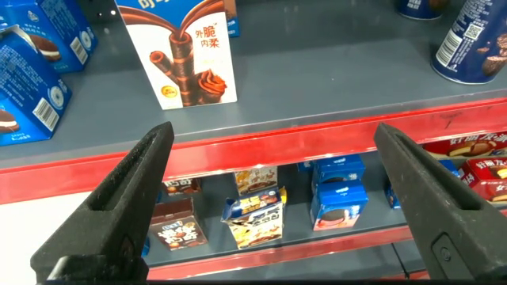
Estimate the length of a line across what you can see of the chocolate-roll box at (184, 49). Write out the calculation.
True size ≈ 7.8 cm
Opposite edges: (138, 55), (228, 44)
Size in the image = √((228 - 138)² + (55 - 44)²) = 91 px
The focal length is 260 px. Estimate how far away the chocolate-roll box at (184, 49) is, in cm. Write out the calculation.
Distance from the camera = focal length × true size / size in the image = 260 × 7.8 / 91 = 22.3 cm
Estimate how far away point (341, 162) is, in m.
0.539
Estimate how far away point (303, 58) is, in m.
0.305
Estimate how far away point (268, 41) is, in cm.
33.4
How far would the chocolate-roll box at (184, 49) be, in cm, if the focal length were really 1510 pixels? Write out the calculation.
Distance from the camera = focal length × true size / size in the image = 1510 × 7.8 / 91 = 129.4 cm
